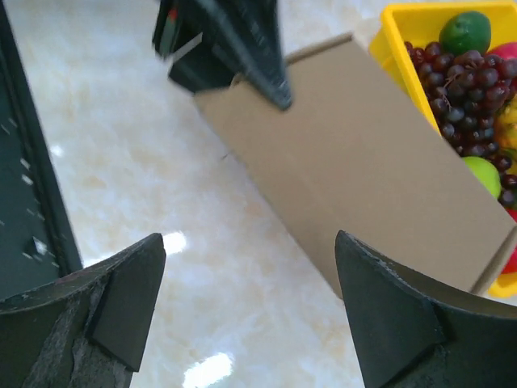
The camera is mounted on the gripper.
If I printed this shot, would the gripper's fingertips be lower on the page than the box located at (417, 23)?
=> Yes
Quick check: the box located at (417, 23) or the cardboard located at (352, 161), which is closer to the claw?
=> The cardboard
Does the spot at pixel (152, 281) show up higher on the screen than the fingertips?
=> No
